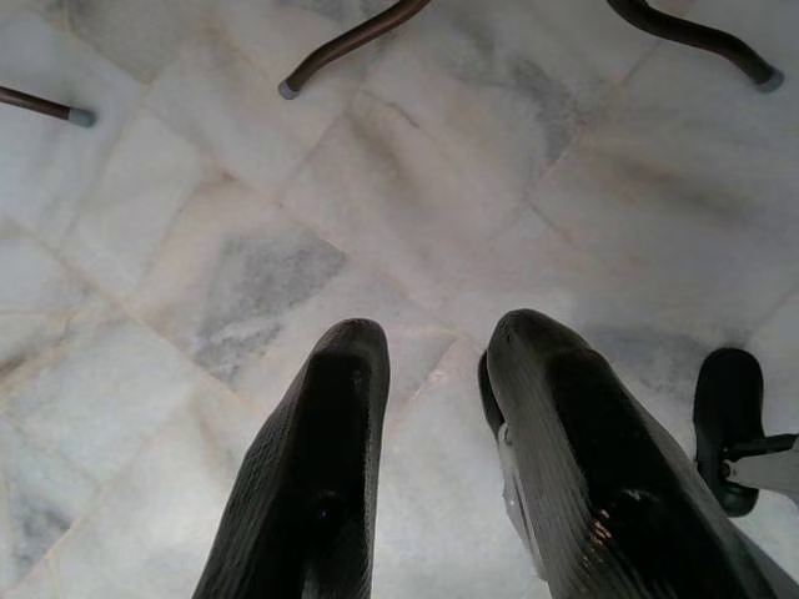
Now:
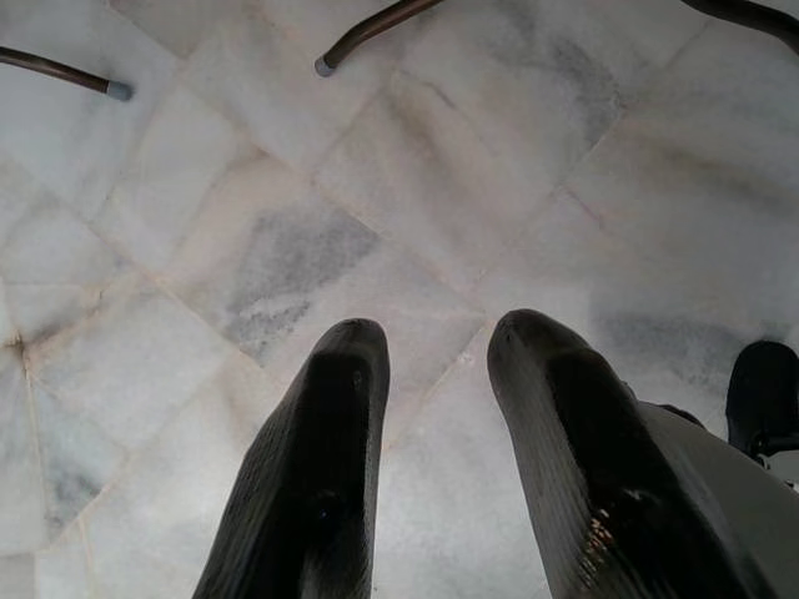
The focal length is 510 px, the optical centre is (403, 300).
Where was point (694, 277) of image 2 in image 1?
[657, 288]
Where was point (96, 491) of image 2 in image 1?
[67, 525]
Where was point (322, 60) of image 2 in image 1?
[285, 83]
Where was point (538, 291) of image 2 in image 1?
[507, 306]
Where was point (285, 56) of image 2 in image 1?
[249, 80]
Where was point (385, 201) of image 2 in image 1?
[352, 221]
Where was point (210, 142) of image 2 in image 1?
[175, 167]
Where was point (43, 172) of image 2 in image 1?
[4, 201]
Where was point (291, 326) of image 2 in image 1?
[263, 349]
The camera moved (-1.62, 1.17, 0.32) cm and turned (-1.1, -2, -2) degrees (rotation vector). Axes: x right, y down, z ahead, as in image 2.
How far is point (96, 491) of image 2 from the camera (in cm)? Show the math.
In image 1: (67, 525)
Lens distortion: small
With the camera's turn undone = (67, 525) rotated by (1.1, 2, 2) degrees = (87, 497)
Shift in x = 87 - 96 = -9 px, too small to triangulate
Depth by eye ≈ 73.1 cm
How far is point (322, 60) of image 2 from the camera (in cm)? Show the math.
In image 1: (285, 83)
Lens distortion: small
With the camera's turn undone = (285, 83) rotated by (1.1, 2, 2) degrees = (310, 69)
Shift in x = 310 - 322 = -12 px
Pixels from centre = 310 - 403 = -93 px
Depth = (focal length × move right - pixels from centre × move ahead) / shift = (510 × (-1.62) - (-93) × 0.32) / (-12) = (-826.2 - (-29.76)) / (-12) = -796.44 / (-12) = 66.4 cm
